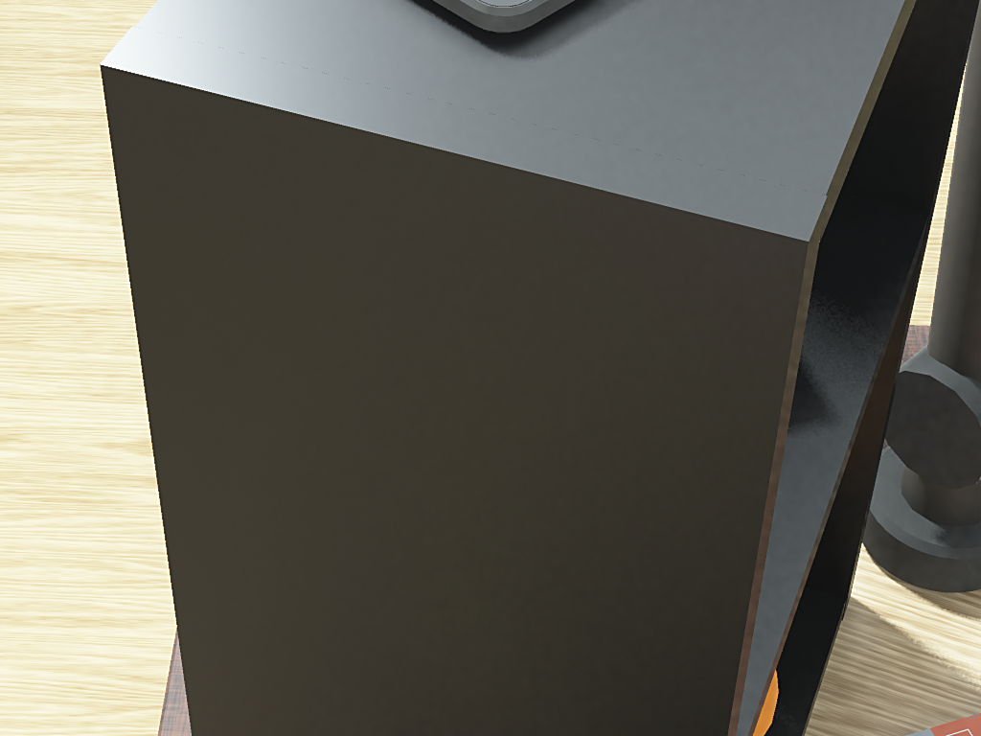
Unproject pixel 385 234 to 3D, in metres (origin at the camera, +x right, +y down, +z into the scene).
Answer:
(-0.027, -0.034, 0.540)

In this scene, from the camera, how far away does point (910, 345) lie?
49.00 inches

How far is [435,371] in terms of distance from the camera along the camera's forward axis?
1.861 ft

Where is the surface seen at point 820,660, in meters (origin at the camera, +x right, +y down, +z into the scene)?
(0.164, 0.146, 1.053)

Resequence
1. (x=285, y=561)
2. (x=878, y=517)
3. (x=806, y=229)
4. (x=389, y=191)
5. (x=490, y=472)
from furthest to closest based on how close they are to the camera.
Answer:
(x=878, y=517), (x=285, y=561), (x=490, y=472), (x=389, y=191), (x=806, y=229)

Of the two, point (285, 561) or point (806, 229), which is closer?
point (806, 229)

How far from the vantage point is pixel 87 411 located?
239.5 centimetres

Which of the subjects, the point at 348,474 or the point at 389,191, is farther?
the point at 348,474

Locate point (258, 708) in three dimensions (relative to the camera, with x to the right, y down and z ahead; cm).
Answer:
(-7.8, 11.5, 71.1)

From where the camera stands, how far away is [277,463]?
618 mm

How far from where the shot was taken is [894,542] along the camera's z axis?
3.599 feet

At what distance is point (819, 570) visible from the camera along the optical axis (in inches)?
42.32

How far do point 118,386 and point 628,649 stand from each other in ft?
6.12

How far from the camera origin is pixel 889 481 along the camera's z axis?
1117 mm

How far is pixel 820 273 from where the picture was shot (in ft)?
2.86

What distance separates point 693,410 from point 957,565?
585 mm

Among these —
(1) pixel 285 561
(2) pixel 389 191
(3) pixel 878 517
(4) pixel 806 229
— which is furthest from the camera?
(3) pixel 878 517

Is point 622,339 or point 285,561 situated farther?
point 285,561

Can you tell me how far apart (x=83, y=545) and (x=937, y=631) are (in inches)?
52.76

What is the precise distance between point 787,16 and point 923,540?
0.58 metres

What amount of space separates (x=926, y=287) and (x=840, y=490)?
158.8 centimetres

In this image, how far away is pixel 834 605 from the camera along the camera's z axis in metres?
1.08

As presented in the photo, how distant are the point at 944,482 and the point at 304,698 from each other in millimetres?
464
